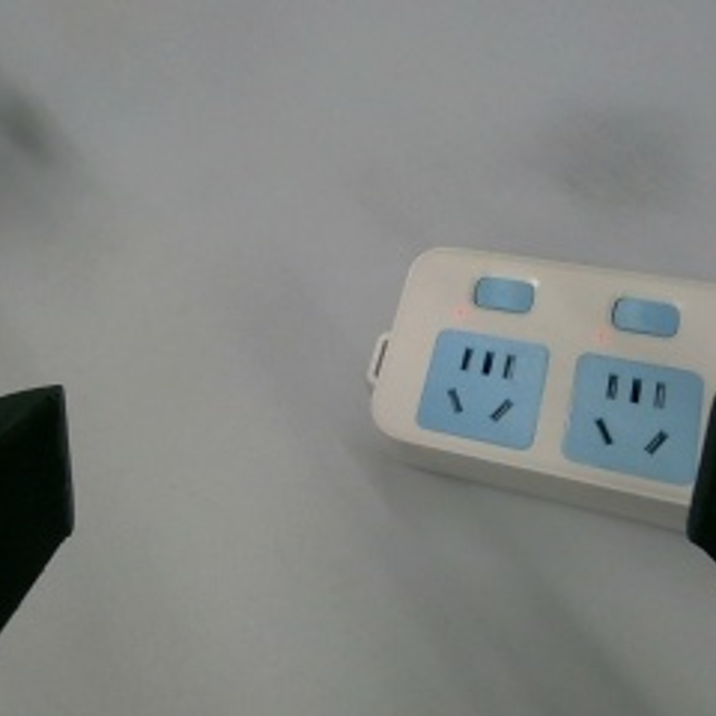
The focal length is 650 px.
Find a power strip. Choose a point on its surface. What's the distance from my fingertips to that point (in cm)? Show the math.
Where the fingertips would meet: at (363, 395), depth ≈ 11.2 cm
Power strip: at (553, 365), depth ≈ 19.3 cm
Ahead = object depth − fingertip depth = 19.3 − 11.2 = 8.1 cm
Right of the fingertips ≈ 6.3 cm
Down from the fingertips ≈ -0.4 cm
Distance = √(ahead² + right² + down²) = √(8.1² + 6.3² + (-0.4)²) = 10.3 cm
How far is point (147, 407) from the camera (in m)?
0.25
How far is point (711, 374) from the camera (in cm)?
18.2
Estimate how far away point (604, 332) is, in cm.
19.4
